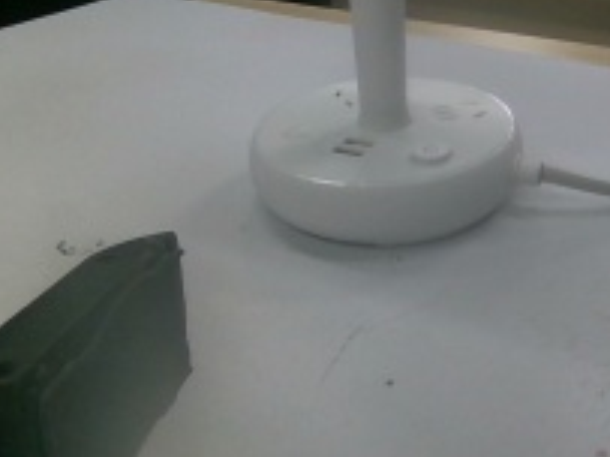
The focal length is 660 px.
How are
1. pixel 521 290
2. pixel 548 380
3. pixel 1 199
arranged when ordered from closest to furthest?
1. pixel 548 380
2. pixel 521 290
3. pixel 1 199

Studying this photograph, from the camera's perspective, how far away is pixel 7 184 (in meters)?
0.338

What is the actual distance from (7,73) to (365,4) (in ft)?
1.095

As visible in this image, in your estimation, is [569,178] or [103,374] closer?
[103,374]

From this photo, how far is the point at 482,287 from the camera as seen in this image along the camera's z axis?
0.739 feet

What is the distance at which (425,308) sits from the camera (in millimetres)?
219

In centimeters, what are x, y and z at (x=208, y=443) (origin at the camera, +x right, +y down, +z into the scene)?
(-2.5, 5.9, 18.5)

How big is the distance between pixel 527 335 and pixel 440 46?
301mm

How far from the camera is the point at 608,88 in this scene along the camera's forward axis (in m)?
0.360

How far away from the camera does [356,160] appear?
0.253 m

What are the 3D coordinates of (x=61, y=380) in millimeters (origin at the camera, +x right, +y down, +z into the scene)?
(-24, 15, 69)

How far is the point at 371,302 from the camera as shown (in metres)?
0.226

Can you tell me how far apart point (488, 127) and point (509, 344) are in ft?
0.336

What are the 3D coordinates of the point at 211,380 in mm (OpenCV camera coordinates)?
(-27, 46, 206)

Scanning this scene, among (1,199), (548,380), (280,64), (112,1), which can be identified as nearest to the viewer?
(548,380)

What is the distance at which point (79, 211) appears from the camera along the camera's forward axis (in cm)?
30.6

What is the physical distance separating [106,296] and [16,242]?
0.230m

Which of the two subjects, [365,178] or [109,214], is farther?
[109,214]

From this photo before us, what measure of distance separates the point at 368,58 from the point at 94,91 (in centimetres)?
24.2

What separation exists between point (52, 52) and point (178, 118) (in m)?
0.197

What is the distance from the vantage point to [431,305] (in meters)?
0.221

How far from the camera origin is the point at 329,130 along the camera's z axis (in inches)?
11.00

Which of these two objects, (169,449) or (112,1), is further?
(112,1)
